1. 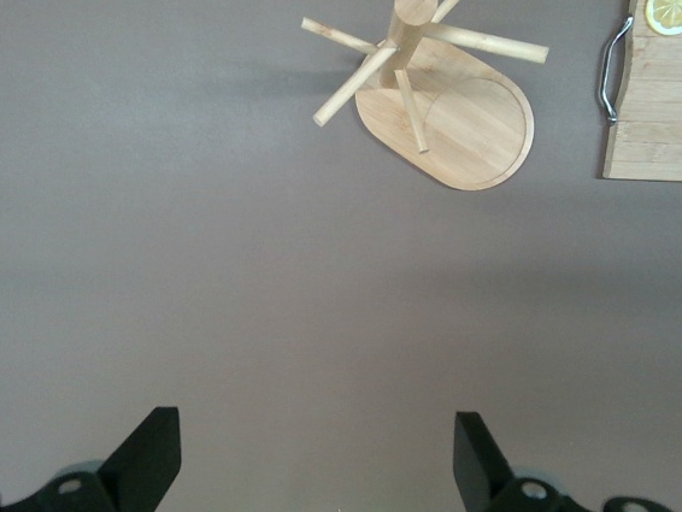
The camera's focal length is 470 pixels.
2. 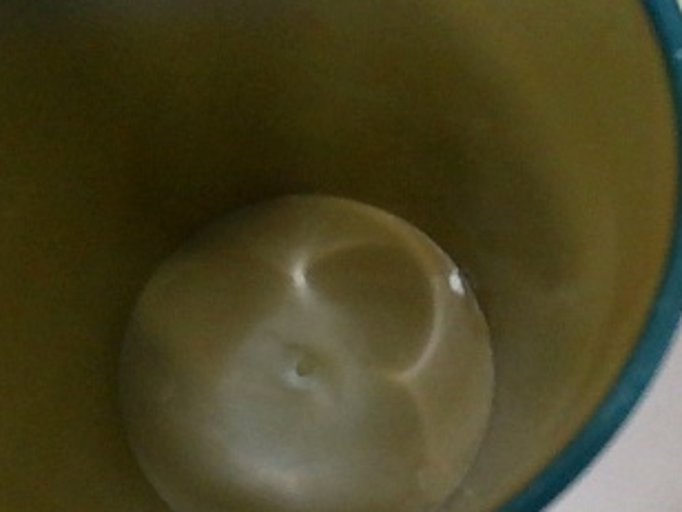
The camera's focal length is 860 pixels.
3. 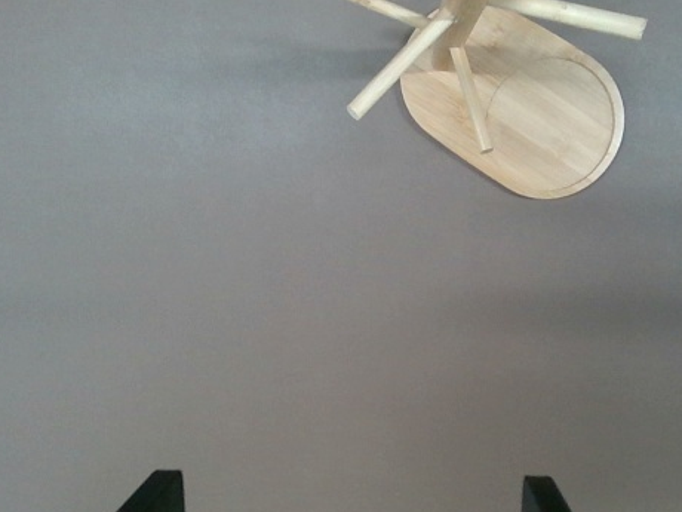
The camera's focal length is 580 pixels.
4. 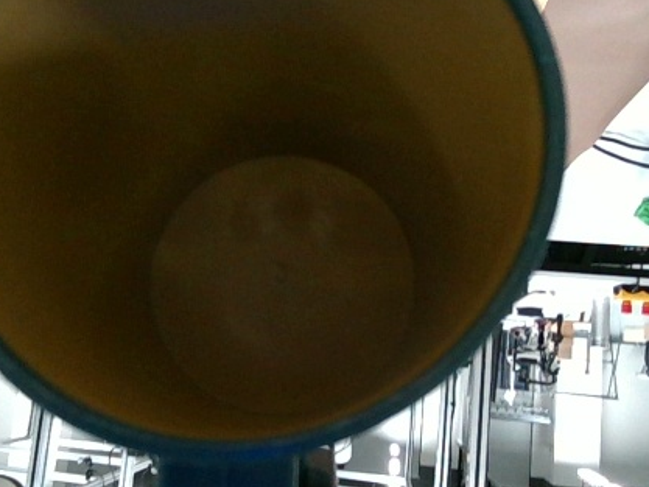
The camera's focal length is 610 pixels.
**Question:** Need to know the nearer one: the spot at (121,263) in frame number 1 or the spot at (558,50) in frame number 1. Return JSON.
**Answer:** {"value": "spot at (558,50) in frame number 1"}

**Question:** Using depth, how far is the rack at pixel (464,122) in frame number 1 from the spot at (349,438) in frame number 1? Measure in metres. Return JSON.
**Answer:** {"value_m": 0.448}

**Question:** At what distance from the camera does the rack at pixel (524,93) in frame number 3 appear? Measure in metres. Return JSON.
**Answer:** {"value_m": 0.528}

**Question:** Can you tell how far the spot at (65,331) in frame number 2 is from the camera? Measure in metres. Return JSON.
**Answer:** {"value_m": 0.128}

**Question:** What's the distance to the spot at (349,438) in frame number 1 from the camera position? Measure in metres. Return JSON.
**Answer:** {"value_m": 0.653}

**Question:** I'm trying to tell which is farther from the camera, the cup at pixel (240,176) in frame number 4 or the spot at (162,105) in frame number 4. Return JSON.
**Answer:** {"value": "cup at pixel (240,176) in frame number 4"}

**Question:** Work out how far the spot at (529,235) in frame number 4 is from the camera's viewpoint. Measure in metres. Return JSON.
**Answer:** {"value_m": 0.079}

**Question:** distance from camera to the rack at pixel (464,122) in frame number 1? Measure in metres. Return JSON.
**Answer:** {"value_m": 0.544}

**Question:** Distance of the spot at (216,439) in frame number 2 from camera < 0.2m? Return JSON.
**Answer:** {"value": true}

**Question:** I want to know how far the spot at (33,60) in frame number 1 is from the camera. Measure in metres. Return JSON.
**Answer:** {"value_m": 0.559}

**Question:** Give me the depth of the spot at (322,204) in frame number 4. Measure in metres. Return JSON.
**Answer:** {"value_m": 0.155}

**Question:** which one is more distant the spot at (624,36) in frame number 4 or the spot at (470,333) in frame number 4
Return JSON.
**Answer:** {"value": "spot at (624,36) in frame number 4"}

